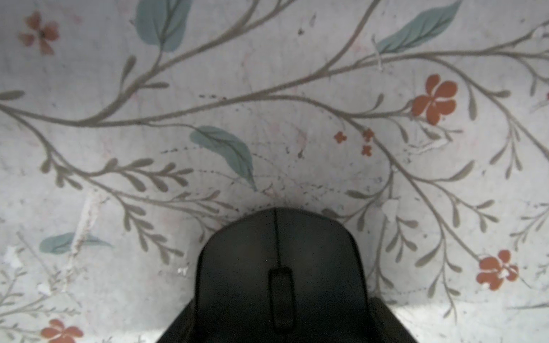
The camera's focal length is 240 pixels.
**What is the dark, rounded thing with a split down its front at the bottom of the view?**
A computer mouse

**I'd like the distance from the camera to the floral table at pixel (311, 70).**
About 7.7 centimeters.

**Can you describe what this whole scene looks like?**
A black computer mouse sits at the bottom edge of the view, against a pale surface printed with brown vines, blue-green leaves and reddish-orange flowers. The surface looks worn, with scuffs, dark specks and whitish patches. No other separate objects are clearly visible on it.

**Please tell me the depth of the spot at (366, 138) as seen from the camera.**
About 8.3 centimeters.

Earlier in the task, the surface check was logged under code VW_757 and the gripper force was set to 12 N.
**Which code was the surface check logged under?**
VW_757

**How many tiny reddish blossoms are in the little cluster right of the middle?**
Three

